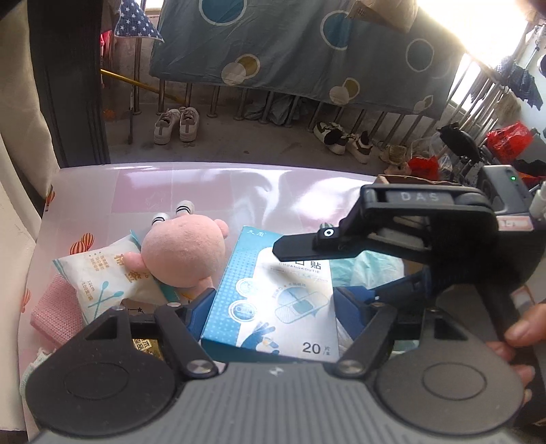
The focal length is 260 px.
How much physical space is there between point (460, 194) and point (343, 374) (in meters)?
0.112

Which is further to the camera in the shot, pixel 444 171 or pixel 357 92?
pixel 444 171

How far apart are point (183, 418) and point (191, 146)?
1217mm

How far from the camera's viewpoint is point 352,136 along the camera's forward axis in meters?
1.408

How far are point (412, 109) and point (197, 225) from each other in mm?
1641

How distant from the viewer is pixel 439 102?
1.290 meters

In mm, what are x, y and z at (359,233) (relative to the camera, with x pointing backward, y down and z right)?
(-136, 0, 47)

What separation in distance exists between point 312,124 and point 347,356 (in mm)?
1552

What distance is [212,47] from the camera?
3.056 feet

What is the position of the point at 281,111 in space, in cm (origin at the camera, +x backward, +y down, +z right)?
(-134.4, -69.7, 3.3)

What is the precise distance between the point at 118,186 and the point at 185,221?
190mm

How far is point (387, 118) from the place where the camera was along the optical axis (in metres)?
1.459

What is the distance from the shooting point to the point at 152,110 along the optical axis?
116.8 centimetres

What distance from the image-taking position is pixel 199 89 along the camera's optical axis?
1.183m

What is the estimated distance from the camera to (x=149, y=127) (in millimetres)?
1099

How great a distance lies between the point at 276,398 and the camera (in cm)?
5.0

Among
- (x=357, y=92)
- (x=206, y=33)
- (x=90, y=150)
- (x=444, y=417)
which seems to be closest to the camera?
(x=444, y=417)

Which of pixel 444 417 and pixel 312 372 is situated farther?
pixel 312 372

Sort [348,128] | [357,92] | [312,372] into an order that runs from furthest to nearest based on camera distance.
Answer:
[348,128] > [357,92] > [312,372]

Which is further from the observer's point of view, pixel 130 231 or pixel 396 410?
pixel 130 231

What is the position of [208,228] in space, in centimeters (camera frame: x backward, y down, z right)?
(-28.8, -0.6, -7.7)

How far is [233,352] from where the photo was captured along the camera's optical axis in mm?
112

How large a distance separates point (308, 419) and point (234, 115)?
1.500 meters
